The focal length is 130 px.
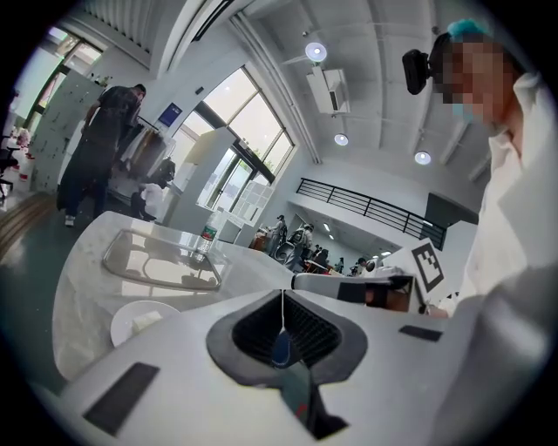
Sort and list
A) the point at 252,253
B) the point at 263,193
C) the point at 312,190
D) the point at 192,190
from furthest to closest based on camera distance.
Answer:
the point at 312,190, the point at 263,193, the point at 192,190, the point at 252,253

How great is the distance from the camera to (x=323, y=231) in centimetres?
694.2

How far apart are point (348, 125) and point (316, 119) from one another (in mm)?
1367

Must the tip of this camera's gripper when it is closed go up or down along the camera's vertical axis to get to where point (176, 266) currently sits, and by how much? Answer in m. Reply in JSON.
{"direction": "down", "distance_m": 0.089}

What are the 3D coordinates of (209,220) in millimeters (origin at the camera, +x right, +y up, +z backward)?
(-332, 13, -565)

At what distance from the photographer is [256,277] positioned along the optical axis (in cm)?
64.3

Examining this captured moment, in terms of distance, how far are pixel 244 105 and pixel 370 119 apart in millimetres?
4266

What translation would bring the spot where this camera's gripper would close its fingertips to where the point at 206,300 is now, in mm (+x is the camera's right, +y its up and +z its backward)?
(-217, -162, -195)

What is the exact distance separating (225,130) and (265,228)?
3.615 meters

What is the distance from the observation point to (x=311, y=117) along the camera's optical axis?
4.394 m

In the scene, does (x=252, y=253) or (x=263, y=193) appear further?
(x=263, y=193)

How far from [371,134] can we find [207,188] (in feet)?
20.094

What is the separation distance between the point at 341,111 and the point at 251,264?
15.928ft

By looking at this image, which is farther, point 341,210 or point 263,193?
point 341,210

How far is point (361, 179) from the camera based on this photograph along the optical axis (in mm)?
4716

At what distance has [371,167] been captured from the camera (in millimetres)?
4607

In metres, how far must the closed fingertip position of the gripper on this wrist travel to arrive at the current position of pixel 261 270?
0.711

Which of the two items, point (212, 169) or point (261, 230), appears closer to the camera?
point (212, 169)

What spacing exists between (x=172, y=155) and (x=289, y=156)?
13.617ft

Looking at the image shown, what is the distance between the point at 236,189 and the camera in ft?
12.954

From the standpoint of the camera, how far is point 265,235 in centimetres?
441.5

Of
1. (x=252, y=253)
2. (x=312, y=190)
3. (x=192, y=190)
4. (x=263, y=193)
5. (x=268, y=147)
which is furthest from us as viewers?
(x=312, y=190)

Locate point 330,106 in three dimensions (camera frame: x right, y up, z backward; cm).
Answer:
(148.7, 358.2, -307.6)

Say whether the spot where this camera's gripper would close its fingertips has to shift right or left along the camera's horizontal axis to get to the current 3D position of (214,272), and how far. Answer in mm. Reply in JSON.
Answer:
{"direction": "left", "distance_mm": 265}

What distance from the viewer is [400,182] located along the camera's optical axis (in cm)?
393.2

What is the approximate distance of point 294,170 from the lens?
5305 millimetres

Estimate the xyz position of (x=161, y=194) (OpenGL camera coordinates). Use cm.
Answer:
(-244.2, 59.3, -210.2)
